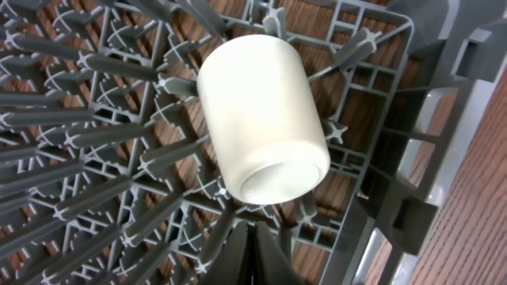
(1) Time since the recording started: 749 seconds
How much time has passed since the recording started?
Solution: 749 seconds
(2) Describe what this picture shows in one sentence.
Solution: A white cup lies on its side in a grey dish rack with rows of prongs, on a wooden surface, with a dark shape at the bottom edge of the view.
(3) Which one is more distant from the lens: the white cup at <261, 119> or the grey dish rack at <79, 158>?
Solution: grey dish rack
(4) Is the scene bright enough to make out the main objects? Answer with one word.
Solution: Yes
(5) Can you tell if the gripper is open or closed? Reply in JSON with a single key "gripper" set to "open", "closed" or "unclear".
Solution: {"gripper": "unclear"}
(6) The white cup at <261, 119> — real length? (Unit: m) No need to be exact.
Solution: 0.10
